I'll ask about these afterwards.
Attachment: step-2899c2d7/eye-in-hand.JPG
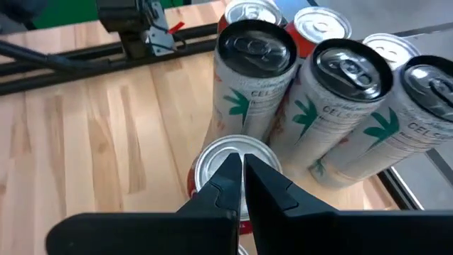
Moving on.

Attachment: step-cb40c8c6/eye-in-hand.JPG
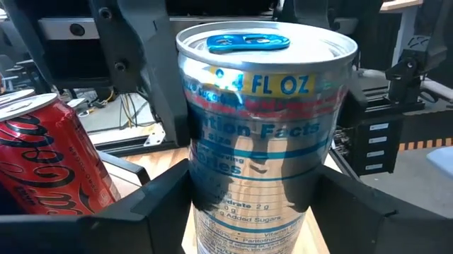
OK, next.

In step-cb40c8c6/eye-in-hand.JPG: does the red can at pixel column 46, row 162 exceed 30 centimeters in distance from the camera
no
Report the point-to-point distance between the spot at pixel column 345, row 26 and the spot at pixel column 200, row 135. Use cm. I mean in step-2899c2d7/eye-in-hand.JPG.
~30.5 centimeters
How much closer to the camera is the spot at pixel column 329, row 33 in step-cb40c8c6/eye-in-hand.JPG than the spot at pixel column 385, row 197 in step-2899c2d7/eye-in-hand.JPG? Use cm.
33.8 centimeters
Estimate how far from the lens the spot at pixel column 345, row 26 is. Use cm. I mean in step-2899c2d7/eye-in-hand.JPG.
~22.2 centimeters
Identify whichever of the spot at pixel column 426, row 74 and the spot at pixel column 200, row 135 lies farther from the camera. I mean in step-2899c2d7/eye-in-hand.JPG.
the spot at pixel column 200, row 135
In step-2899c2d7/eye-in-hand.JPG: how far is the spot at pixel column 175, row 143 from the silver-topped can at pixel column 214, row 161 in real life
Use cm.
~30.6 centimeters
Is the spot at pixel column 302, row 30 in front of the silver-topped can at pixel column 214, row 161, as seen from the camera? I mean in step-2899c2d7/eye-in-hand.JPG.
no
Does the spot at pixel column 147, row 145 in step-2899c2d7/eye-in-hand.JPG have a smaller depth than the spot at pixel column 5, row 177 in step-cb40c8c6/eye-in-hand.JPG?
no
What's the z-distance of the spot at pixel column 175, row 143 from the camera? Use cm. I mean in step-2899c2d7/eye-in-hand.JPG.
~44.1 centimeters
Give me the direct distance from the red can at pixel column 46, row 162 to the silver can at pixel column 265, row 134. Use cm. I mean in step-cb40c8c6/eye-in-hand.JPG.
~17.4 centimeters
